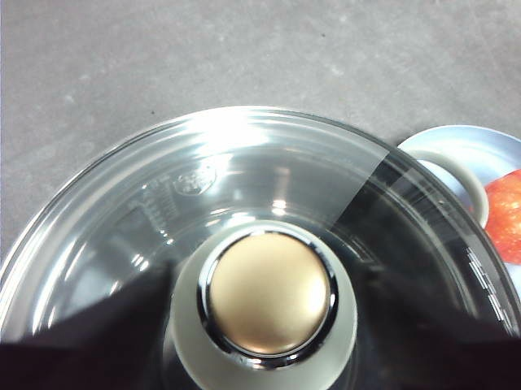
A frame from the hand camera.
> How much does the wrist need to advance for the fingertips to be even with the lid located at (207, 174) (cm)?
About 11.4 cm.
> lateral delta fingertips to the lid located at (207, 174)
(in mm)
Left by 38 mm.
